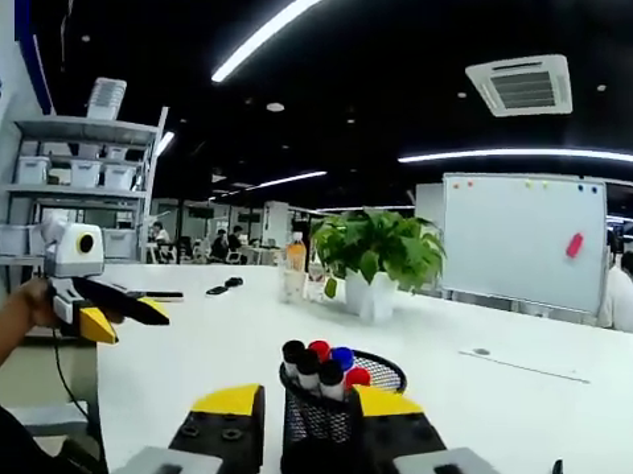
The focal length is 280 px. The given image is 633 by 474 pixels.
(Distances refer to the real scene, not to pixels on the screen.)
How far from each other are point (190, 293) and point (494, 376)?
83.2 cm

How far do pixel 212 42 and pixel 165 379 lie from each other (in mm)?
2816

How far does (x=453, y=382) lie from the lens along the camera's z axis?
0.342 m

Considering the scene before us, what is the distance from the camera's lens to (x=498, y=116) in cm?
251.2

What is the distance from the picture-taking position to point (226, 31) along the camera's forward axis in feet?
6.221

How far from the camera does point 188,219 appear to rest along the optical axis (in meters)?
5.711

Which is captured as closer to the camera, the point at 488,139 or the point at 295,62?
the point at 295,62

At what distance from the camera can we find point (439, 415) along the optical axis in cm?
25.5

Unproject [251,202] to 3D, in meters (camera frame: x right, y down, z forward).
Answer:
(-1.379, -0.753, 5.877)

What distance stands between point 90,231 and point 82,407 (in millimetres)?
267

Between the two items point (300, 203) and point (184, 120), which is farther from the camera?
point (300, 203)

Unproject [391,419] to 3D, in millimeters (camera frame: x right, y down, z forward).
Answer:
(29, 65, 83)

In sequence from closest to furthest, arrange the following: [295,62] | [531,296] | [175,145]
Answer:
1. [531,296]
2. [295,62]
3. [175,145]

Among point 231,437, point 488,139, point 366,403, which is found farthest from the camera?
point 488,139

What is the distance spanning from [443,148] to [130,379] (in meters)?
4.390

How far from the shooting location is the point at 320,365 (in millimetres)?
141

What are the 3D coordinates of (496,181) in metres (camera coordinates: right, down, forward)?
(0.886, -0.291, 1.151)

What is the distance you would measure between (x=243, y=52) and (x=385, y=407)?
8.741ft

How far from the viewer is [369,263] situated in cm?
63.1

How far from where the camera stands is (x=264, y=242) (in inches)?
223.25

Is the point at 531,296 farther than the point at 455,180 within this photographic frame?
No

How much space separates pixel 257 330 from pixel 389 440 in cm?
50.0

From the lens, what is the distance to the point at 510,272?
1078mm
